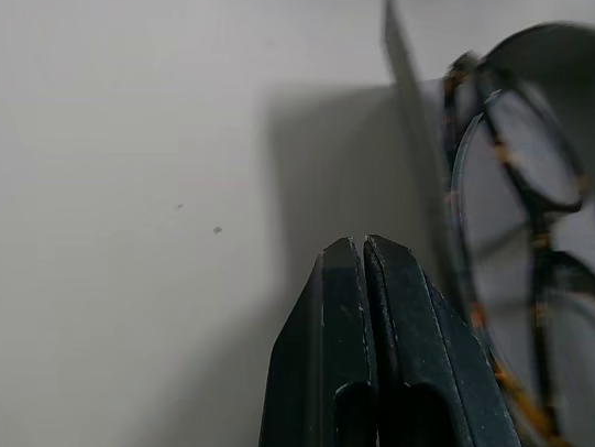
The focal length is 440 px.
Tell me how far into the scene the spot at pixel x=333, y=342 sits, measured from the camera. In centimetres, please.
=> 6.2 cm
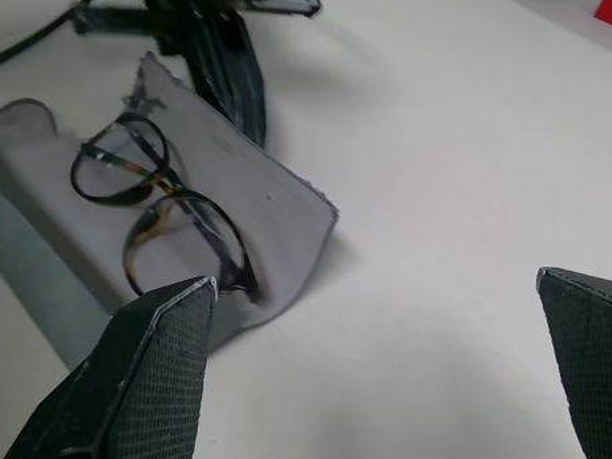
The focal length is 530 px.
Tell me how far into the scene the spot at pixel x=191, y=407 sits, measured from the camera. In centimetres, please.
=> 8.7 cm
